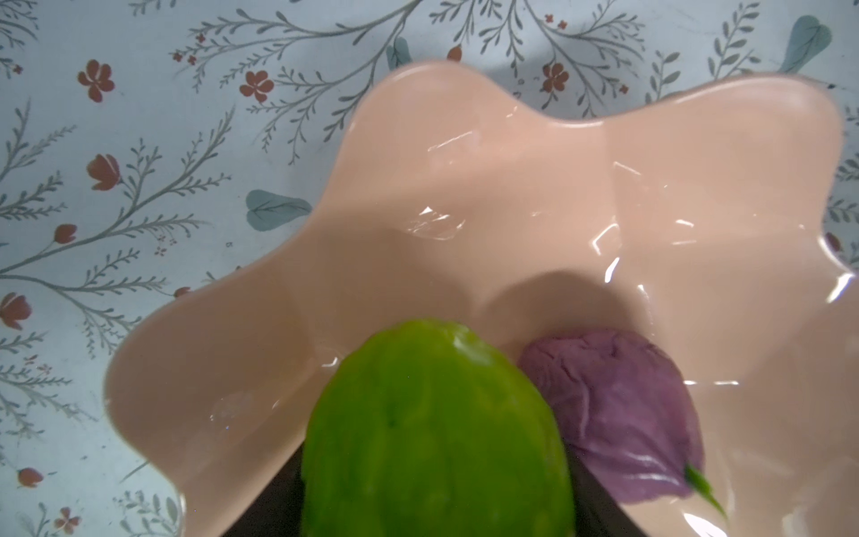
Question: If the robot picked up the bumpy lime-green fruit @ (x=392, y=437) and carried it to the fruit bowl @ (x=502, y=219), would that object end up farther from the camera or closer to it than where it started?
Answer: farther

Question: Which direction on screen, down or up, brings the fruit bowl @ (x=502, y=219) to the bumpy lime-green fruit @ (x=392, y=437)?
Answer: down

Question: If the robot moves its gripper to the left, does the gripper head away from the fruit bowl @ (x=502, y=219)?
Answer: yes

